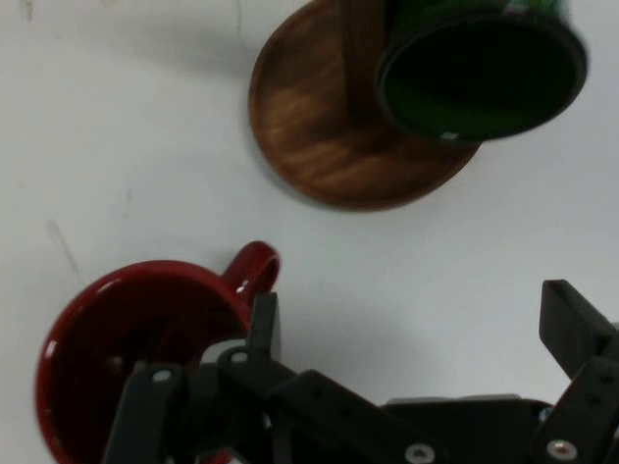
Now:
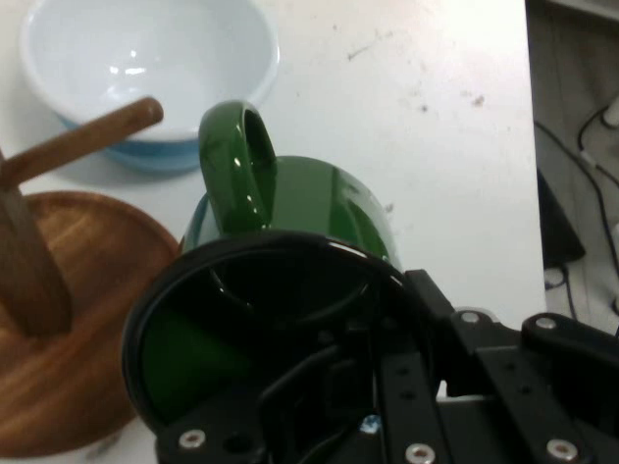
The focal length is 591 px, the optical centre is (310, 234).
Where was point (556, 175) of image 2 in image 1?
out of view
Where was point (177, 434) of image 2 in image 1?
on the gripper
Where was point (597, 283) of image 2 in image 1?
out of view
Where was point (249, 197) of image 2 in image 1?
out of view
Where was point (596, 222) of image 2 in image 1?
out of view
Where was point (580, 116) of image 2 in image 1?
out of view
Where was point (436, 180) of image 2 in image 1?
out of view
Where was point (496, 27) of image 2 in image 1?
out of view
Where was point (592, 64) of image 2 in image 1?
out of view
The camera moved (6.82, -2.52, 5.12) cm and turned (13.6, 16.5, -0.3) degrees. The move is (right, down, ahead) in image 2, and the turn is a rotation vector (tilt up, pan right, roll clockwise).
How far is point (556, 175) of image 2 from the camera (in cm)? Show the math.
Same point in image 1: out of view, so can't triangulate
Depth by eye: about 137.7 cm
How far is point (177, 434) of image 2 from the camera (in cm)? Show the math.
Same point in image 1: it moves with the camera, so can't triangulate
Depth by eye: about 11.2 cm
